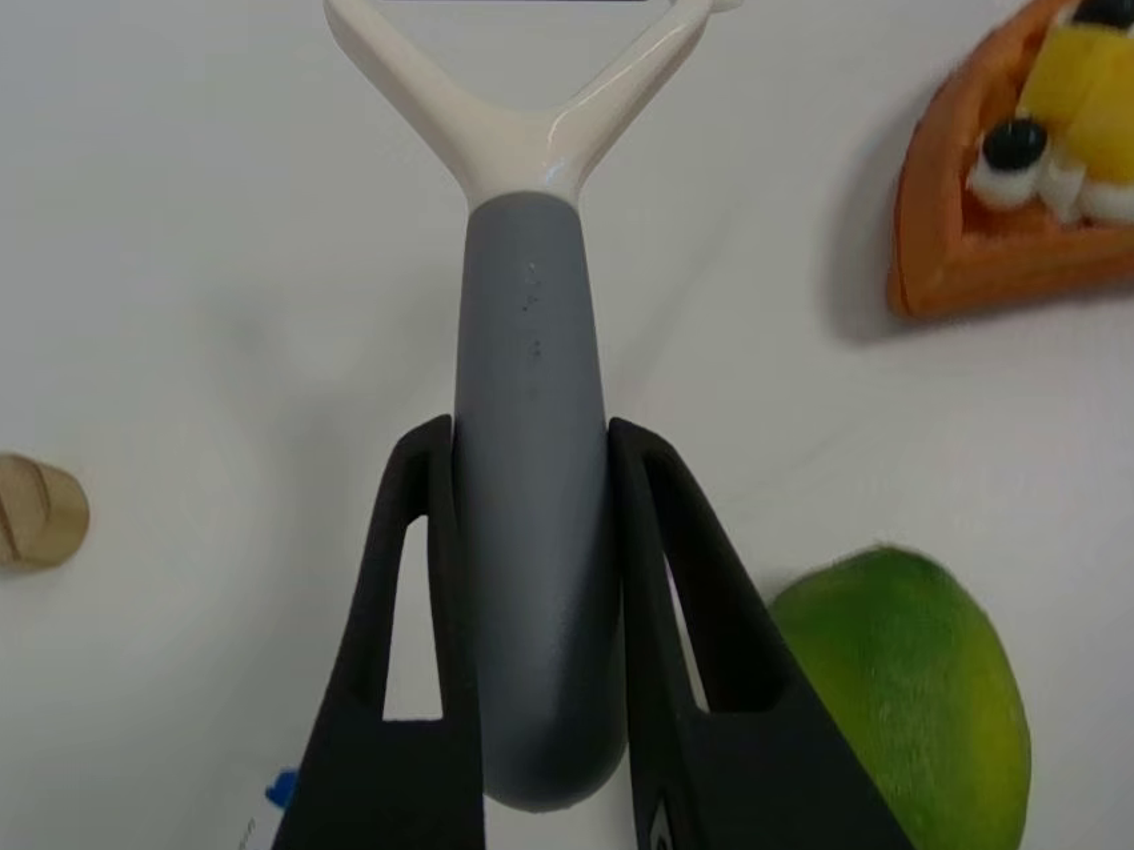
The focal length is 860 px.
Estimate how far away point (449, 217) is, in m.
0.263
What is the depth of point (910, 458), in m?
0.234
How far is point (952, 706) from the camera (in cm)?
16.3
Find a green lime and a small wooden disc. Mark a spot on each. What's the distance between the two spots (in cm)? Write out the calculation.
Green lime: pixel (884, 624), depth ≈ 17.3 cm
Small wooden disc: pixel (19, 504), depth ≈ 24.1 cm
Gap in the image plane ≈ 21.2 cm
Depth gap = 24.1 - 17.3 = 6.8 cm
Distance = sqrt(gap in the image plane^2 + depth gap^2) = sqrt(21.2^2 + 6.8^2) = 22.3 cm
